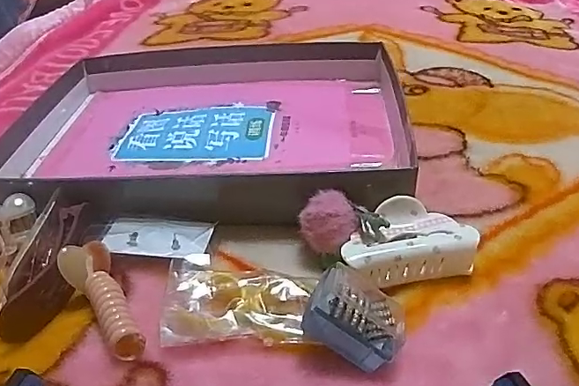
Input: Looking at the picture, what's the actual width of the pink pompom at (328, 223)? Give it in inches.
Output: 1.3 in.
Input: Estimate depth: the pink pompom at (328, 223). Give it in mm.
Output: 287 mm.
